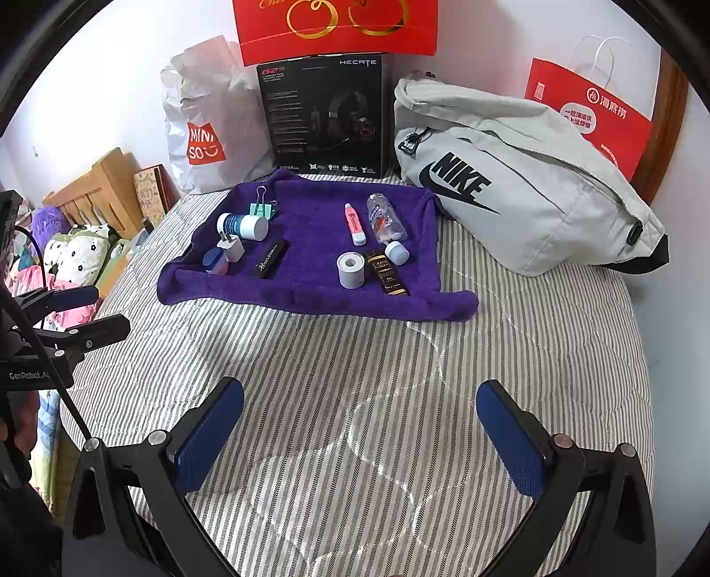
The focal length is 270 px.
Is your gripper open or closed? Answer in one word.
Open
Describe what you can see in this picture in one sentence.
Several small items, including a white roll and a binder clip, lie on a purple cloth on a striped bed cover, with a Nike bag, a black headset box and shopping bags behind them.
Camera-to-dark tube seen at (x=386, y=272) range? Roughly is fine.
31 centimeters
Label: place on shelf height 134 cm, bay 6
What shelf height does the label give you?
The label gives a shelf height of 134 cm.
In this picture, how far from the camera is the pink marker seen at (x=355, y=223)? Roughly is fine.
36 centimeters
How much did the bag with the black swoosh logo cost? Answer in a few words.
Can't tell from the photo.
